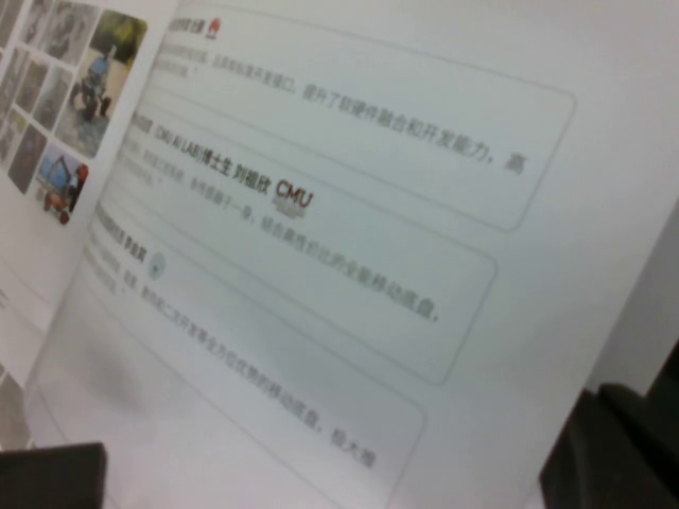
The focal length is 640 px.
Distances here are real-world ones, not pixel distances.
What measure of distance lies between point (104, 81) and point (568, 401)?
0.692 feet

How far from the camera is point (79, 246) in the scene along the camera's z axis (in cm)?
23.7

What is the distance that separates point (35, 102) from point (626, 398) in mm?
261

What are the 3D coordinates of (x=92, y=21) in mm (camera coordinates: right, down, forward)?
(-97, -98, 258)

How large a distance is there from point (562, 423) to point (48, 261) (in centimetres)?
20.8

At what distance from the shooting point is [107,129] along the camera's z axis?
237 millimetres

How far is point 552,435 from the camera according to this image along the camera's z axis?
9.8 cm

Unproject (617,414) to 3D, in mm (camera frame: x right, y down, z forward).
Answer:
(45, 24, 105)

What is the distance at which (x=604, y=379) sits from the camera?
12.6 centimetres

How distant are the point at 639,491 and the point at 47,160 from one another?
246mm

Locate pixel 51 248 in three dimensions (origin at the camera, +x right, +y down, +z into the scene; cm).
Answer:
(-11.0, -0.8, 24.9)

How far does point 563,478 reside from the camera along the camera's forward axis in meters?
0.105

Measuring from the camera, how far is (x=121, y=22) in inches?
9.61

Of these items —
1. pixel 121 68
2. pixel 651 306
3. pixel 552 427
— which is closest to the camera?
pixel 552 427

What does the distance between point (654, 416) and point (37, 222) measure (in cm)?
23.3

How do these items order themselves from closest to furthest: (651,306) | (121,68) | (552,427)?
(552,427) < (651,306) < (121,68)

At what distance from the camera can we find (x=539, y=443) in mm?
99

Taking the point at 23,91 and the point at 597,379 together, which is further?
the point at 23,91

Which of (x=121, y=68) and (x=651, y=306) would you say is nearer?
(x=651, y=306)

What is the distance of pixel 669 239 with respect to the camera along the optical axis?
4.86 inches

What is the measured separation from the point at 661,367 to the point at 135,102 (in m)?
0.185

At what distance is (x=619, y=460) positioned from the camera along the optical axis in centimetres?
9.0
